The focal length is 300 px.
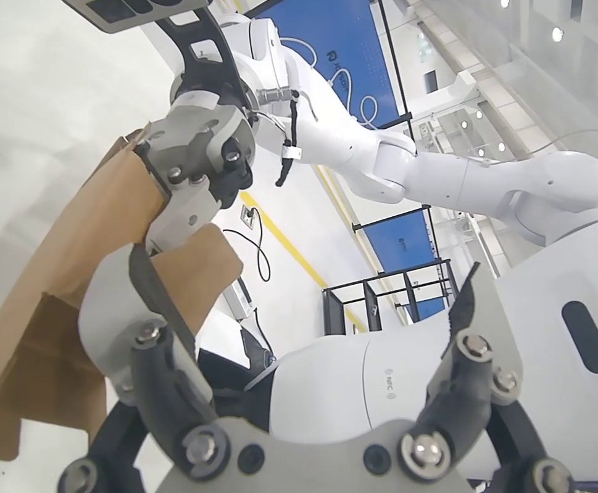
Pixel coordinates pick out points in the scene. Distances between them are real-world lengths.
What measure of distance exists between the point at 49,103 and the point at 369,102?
10.423 ft

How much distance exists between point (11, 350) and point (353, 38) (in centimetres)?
317.0

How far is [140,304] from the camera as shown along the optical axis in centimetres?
8.8

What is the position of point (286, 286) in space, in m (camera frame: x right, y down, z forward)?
(-0.088, 0.275, 2.053)

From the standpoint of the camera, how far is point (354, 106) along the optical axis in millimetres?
3073

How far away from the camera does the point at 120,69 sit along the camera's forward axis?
0.422 m

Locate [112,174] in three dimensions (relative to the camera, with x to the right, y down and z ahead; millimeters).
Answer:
(-85, -33, 138)

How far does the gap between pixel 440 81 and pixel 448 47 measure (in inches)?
22.68

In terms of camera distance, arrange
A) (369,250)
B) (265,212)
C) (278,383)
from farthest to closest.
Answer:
(369,250)
(265,212)
(278,383)

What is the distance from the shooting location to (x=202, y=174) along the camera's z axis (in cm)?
17.2

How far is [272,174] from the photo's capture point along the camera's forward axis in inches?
92.92

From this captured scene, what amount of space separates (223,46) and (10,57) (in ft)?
0.831

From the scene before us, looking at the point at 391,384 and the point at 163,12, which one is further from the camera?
the point at 391,384

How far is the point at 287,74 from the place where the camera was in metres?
0.303

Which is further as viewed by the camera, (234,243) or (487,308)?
(234,243)

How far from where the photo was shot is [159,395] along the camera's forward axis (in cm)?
6.8

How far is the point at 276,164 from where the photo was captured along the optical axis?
2.476 m

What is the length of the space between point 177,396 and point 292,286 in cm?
208.9

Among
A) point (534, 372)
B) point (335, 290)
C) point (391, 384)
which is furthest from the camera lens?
point (335, 290)

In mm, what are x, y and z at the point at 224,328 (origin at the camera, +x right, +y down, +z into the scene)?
(-216, 237, 864)

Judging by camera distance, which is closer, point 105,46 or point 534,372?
point 534,372

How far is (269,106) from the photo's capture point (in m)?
0.270

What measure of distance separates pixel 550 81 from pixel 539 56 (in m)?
0.513
